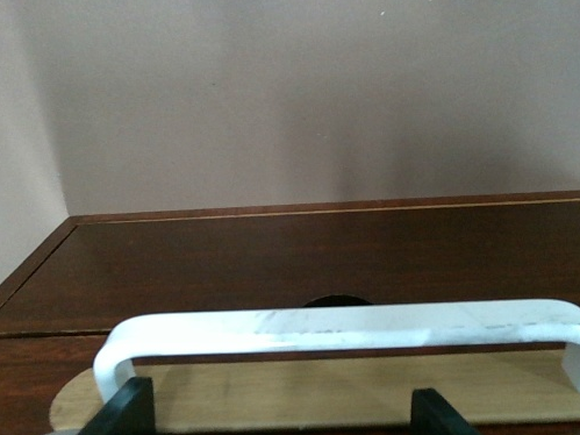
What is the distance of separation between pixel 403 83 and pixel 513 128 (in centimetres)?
7.2

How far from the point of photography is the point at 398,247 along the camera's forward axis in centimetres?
24.0

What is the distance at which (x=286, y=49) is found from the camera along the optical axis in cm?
24.7

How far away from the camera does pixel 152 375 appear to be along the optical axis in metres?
0.17

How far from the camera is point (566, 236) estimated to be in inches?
9.20

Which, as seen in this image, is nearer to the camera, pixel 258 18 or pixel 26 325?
pixel 26 325

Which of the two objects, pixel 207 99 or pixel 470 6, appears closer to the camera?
pixel 470 6

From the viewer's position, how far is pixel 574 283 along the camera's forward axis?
19.8cm

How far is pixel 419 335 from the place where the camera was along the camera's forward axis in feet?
0.43

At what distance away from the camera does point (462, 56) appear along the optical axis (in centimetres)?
24.2

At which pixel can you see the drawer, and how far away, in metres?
(348, 386), 0.156 metres

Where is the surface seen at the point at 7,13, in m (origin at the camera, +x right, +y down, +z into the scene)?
(-0.148, -0.107, 0.247)

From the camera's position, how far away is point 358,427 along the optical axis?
14.4 cm

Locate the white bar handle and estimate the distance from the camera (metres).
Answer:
[352, 333], 0.133 metres

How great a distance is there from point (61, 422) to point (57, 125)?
18.2 centimetres

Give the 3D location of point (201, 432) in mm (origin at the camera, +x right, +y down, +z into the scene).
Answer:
(-29, 72, 149)

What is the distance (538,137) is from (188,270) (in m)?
0.22

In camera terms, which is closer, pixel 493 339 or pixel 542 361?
pixel 493 339

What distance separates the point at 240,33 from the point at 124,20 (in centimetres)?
6.1
